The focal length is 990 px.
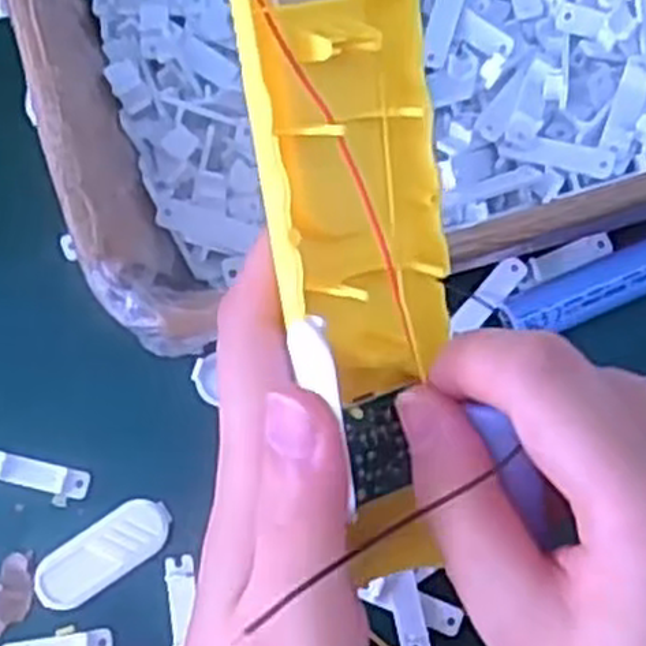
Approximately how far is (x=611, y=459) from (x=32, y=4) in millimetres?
211

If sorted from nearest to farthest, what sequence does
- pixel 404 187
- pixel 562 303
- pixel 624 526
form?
pixel 624 526 → pixel 404 187 → pixel 562 303

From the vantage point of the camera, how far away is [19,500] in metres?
0.343

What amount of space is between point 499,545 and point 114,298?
0.134m

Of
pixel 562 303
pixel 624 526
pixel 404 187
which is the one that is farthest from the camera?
pixel 562 303

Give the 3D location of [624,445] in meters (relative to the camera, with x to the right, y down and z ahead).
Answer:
(0.057, 0.023, 0.187)

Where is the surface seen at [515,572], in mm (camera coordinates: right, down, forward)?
(41, 53, 206)

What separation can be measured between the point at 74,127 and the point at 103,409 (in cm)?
10.7

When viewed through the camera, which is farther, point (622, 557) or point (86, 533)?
point (86, 533)

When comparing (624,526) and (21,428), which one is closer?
(624,526)

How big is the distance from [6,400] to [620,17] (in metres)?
0.249

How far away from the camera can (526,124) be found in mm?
322

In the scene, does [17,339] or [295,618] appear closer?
[295,618]

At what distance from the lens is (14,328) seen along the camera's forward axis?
35.9 cm

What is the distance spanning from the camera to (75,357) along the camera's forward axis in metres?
0.354

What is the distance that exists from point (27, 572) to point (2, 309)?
0.095 meters

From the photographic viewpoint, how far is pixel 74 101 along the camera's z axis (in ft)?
0.948

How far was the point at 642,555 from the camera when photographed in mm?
184

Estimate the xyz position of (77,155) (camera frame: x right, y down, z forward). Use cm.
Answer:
(-6.9, -4.7, 28.2)

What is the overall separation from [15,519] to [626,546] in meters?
0.229

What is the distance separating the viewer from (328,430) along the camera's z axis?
0.636 feet

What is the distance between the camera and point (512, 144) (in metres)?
0.323

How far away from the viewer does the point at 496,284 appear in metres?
0.349
